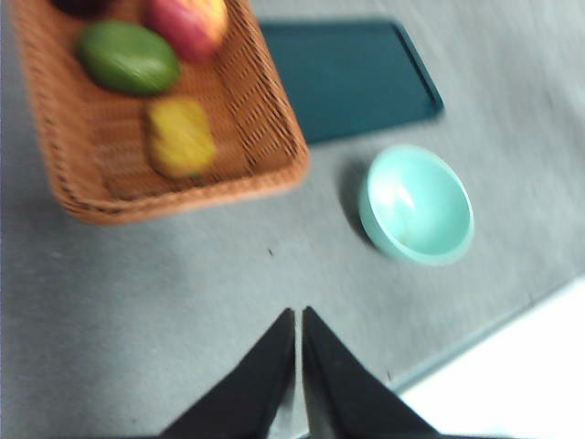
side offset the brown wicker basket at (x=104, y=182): left: 16.0 cm
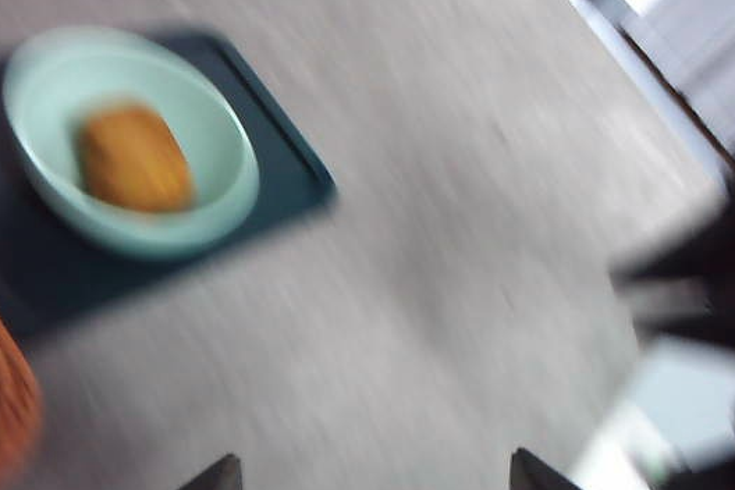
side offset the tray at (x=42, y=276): left: 17.6 cm
